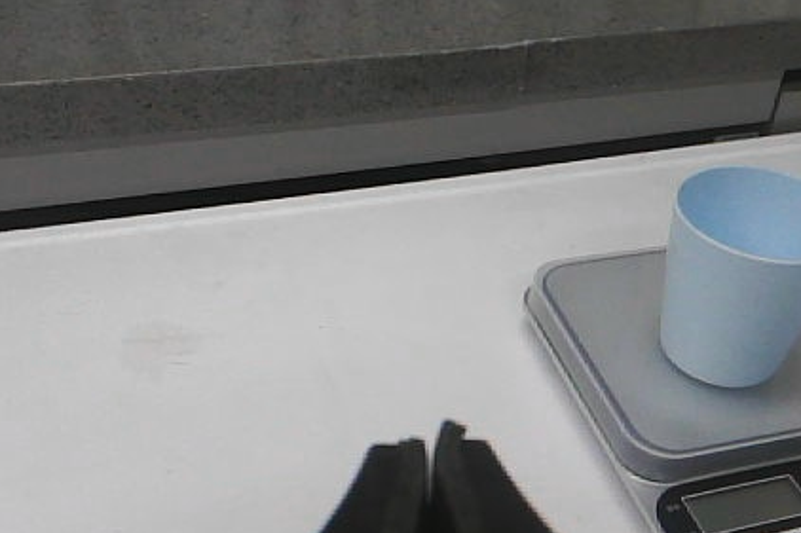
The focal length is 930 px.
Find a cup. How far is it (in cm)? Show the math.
Pixel: (760, 239)
Endpoints: (687, 372), (785, 175)
Size in the image = sqrt((785 - 687)**2 + (372 - 175)**2) = 220 px
Physical size ~ 10.1 cm
Distance from the camera = focal length * physical size / size in the image = 930 * 10.1 / 220 = 42.7 cm
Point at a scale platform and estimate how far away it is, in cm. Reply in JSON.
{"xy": [786, 486], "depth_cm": 41.1}
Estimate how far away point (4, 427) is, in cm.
44.6
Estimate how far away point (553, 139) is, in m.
0.661
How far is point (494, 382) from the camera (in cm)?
48.5
